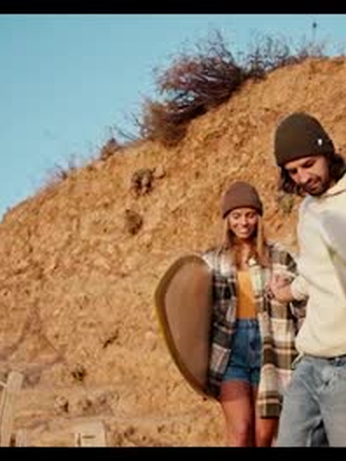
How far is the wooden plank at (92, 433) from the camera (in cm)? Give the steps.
Edge pixels: (73, 433), (106, 433)
Actual size ≈ 20.3 cm
Size in pixels = 106 - 73 = 33 px
Focal length ≈ 670 px
Depth = focal length · actual size / size in pixels = 670 · 20.3 / 33 = 412.2 cm
